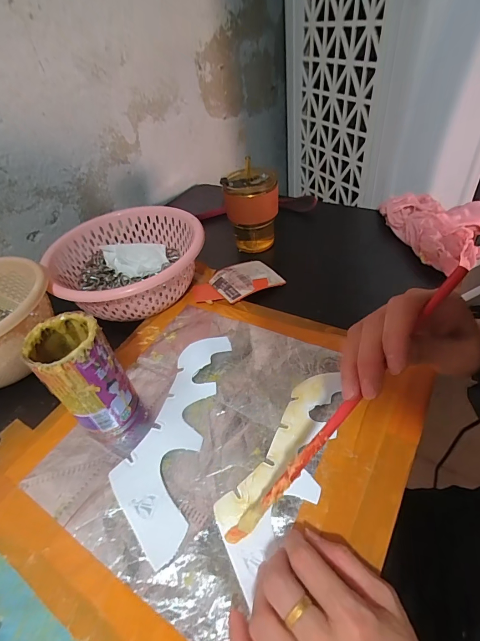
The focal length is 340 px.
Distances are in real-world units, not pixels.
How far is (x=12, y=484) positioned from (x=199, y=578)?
20.7cm

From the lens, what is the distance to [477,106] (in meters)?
0.607

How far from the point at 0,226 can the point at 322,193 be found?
718 millimetres

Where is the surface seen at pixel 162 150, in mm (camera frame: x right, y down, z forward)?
(-157, -346, 692)

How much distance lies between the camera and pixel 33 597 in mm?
261

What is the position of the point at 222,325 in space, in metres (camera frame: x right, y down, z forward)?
(-0.025, 0.007, 0.462)

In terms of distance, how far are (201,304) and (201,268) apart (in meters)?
0.090

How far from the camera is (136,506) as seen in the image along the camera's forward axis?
29.4 cm

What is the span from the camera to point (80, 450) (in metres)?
0.349

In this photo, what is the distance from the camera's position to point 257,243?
600mm

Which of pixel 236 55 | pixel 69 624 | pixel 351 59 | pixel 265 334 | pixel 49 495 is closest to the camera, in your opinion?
pixel 69 624

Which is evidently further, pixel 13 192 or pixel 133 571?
pixel 13 192

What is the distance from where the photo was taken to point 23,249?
541 millimetres

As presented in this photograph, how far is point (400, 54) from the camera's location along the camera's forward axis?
2.032 ft

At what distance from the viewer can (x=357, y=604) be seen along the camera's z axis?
0.203 meters

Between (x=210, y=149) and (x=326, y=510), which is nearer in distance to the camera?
(x=326, y=510)

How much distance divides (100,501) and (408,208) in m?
0.588

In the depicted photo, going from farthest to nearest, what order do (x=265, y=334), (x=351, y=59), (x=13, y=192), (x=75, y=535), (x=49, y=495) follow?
(x=351, y=59)
(x=13, y=192)
(x=265, y=334)
(x=49, y=495)
(x=75, y=535)

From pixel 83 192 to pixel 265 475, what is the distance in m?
0.548

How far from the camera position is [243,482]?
0.989ft

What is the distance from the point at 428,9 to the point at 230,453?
0.722 m

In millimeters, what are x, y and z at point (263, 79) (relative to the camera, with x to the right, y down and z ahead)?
(57, -584, 822)

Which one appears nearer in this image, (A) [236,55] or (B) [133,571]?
(B) [133,571]
